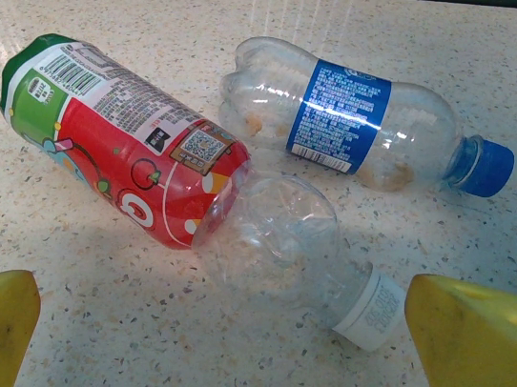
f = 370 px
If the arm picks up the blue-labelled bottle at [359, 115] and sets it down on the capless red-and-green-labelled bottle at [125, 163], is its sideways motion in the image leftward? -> yes
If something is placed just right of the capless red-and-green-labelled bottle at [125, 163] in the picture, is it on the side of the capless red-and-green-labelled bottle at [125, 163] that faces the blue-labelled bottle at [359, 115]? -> yes
